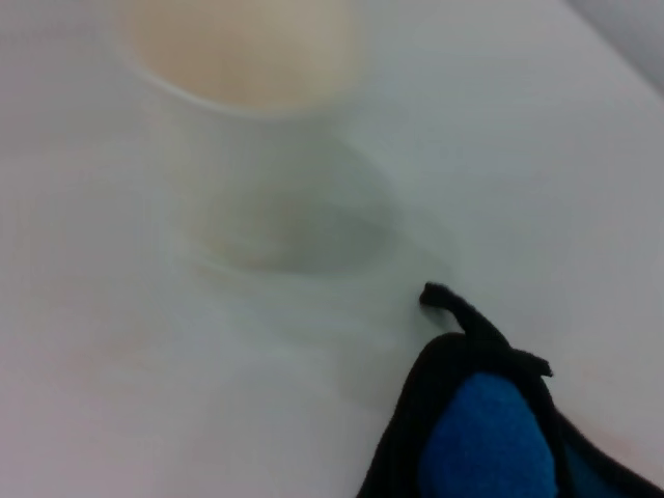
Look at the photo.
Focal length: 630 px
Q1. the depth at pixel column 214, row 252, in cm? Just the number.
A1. 22.3

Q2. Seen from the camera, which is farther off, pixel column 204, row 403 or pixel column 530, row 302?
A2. pixel column 530, row 302

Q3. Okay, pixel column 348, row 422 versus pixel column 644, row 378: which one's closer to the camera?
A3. pixel column 348, row 422

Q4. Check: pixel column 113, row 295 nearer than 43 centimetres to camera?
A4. Yep.

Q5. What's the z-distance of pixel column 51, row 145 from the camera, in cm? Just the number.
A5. 23.8

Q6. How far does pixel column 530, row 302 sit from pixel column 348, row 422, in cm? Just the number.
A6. 8.7

